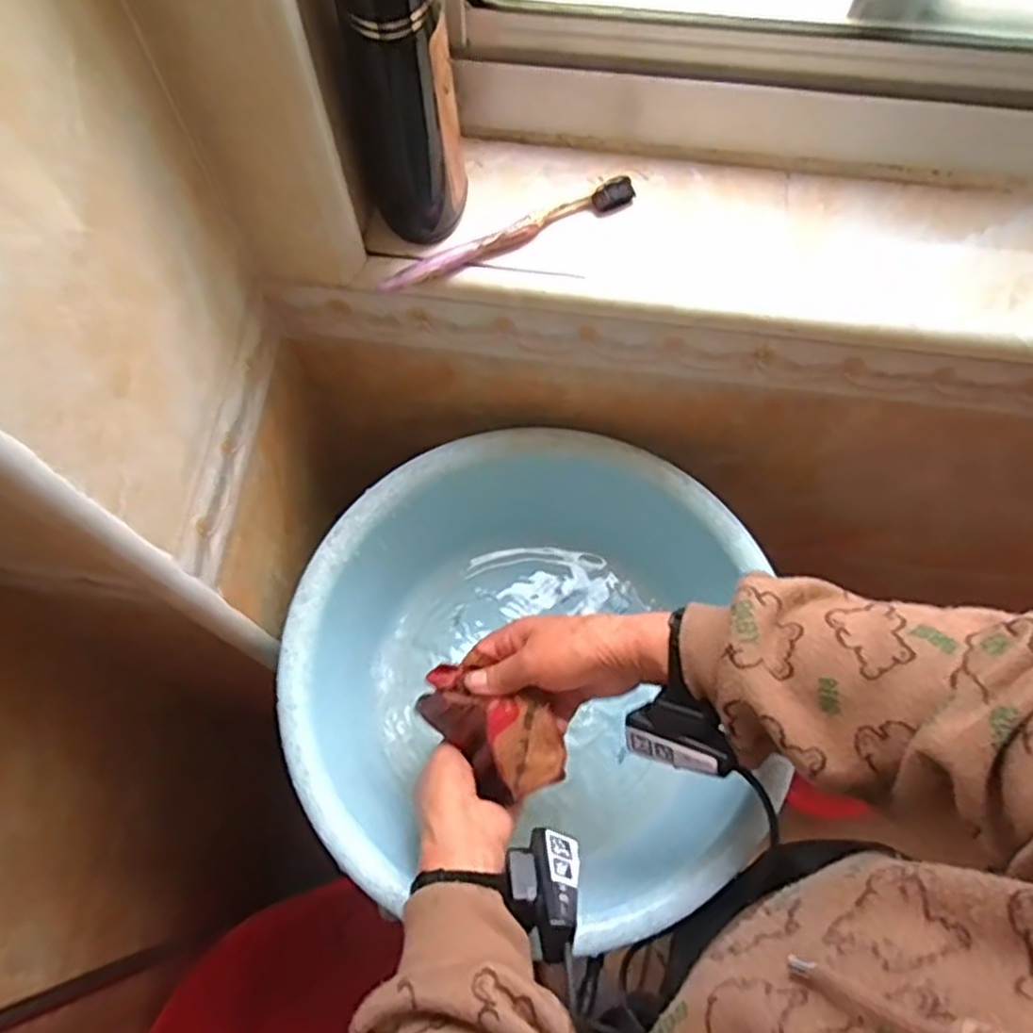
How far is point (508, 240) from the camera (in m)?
0.478
